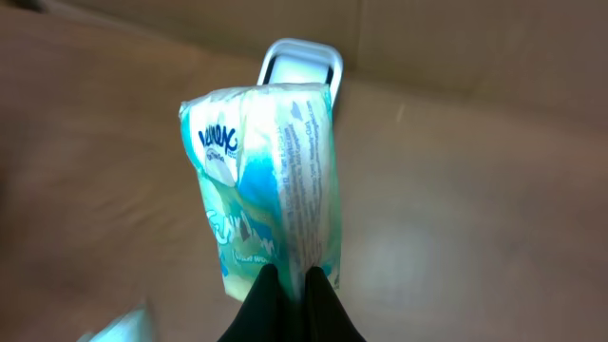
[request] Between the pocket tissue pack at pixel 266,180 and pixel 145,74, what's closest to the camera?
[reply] pocket tissue pack at pixel 266,180
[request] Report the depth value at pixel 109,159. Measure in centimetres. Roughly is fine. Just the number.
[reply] 42
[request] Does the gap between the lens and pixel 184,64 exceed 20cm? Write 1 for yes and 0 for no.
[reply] 1
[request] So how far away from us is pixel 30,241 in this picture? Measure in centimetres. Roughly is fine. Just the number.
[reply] 40
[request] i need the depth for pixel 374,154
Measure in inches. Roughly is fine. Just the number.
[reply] 15
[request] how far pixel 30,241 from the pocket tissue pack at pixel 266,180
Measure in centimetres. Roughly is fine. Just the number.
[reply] 48
